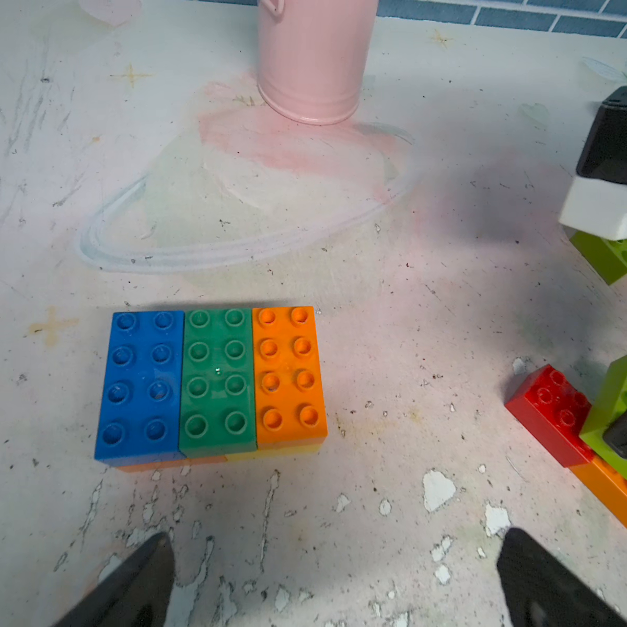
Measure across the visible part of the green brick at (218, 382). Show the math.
Actual span ≈ 3.0 cm
Endpoints: (181, 384), (253, 381)
Apparent span = √((253 − 181)² + (384 − 381)²) = 72 px
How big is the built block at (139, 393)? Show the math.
Actual span ≈ 6.5 cm
Endpoints: (139, 463), (140, 312)
Apparent span = √((140 − 139)² + (463 − 312)²) = 151 px
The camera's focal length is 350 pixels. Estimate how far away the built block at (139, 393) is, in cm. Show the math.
Distance from the camera = focal length × actual span ÷ apparent span = 350 × 6.5 ÷ 151 = 15.1 cm
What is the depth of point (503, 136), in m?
0.341
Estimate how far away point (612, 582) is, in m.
0.190
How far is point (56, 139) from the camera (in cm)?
25.3
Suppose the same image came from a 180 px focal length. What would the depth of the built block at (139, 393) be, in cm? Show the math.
Distance from the camera = focal length × actual span ÷ apparent span = 180 × 6.5 ÷ 151 = 7.7 cm
